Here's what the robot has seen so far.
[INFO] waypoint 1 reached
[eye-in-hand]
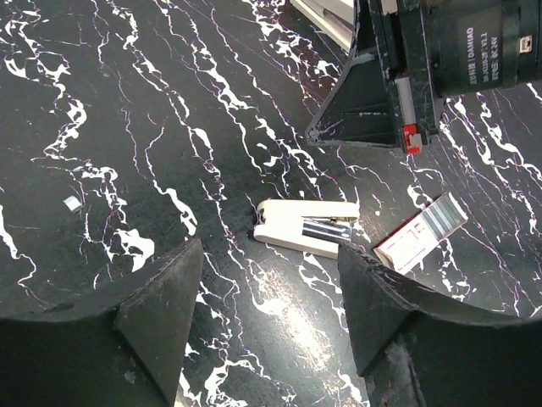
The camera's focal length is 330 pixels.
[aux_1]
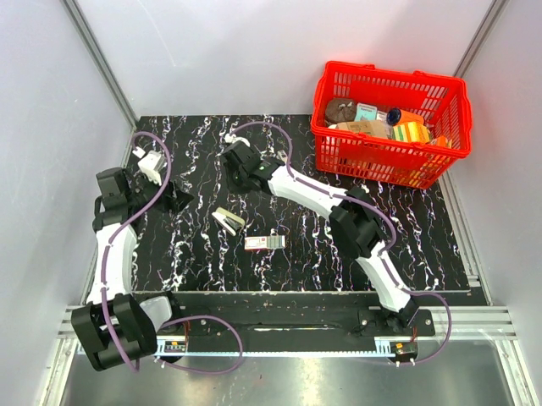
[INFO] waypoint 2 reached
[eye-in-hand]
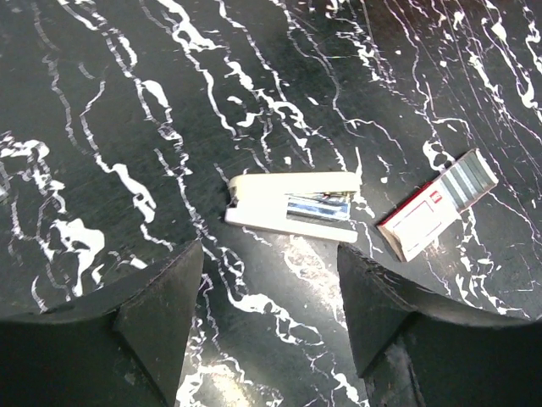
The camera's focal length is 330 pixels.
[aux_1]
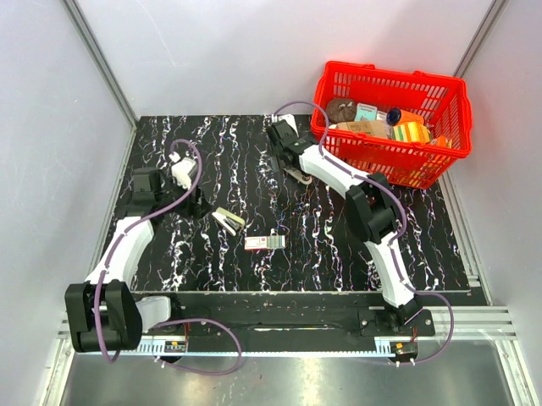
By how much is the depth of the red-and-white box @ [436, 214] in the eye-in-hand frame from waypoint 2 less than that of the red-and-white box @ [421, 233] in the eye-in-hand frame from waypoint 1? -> 2.9 in
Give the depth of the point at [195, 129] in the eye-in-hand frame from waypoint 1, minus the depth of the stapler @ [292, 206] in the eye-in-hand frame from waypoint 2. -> 3.7 in
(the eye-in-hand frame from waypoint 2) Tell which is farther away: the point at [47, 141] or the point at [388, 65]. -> the point at [388, 65]
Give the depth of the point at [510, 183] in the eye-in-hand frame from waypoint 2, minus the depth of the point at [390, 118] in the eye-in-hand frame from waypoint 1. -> 4.3 in
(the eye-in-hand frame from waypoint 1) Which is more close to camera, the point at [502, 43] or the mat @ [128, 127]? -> the point at [502, 43]
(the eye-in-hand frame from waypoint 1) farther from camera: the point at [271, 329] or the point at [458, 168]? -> the point at [458, 168]
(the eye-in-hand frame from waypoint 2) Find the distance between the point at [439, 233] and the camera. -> 11.5 in
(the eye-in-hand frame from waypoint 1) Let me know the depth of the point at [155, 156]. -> 13.2 in
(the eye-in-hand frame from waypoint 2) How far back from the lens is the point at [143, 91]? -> 10.5 in
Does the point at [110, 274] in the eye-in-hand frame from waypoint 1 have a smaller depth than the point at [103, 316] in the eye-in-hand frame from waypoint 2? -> no
